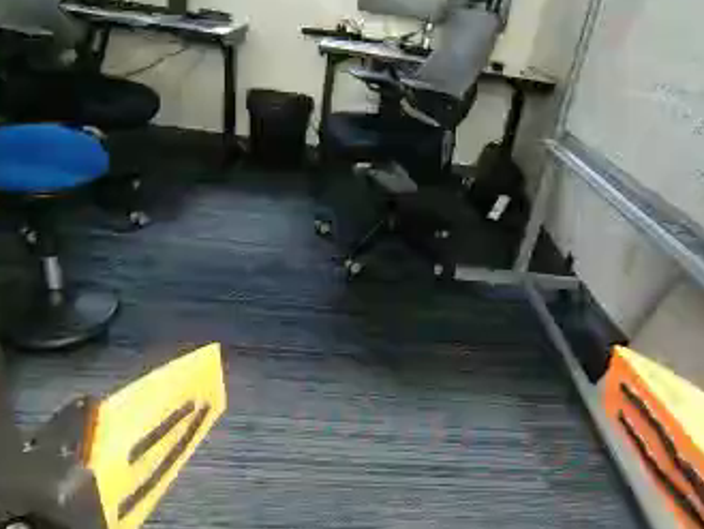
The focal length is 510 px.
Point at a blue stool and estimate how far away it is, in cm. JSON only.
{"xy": [28, 168], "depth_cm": 121.5}
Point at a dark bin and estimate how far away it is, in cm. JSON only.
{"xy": [281, 114], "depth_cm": 289.9}
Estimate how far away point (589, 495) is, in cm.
130.3
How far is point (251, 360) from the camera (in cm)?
154.8
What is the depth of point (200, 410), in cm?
17.4
